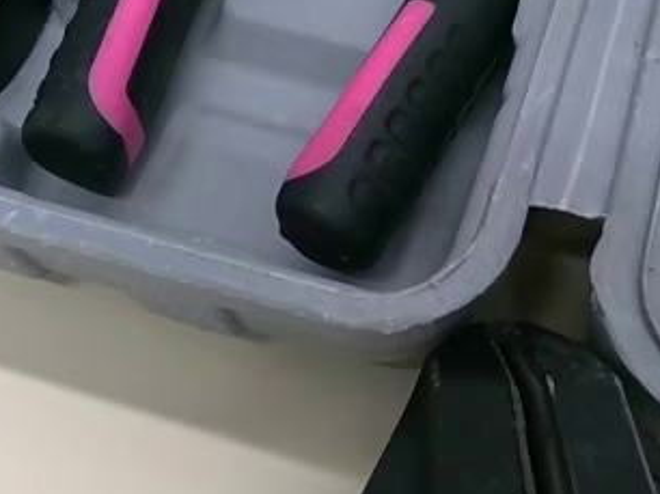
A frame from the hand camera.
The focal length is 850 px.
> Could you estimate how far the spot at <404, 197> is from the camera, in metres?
about 0.093 metres
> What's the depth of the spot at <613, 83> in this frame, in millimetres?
about 90 millimetres
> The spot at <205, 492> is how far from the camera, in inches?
about 3.7 inches
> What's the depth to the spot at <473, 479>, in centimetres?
about 6.5 centimetres
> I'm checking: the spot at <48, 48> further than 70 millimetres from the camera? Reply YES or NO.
YES
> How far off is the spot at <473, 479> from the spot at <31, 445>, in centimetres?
about 5.6 centimetres
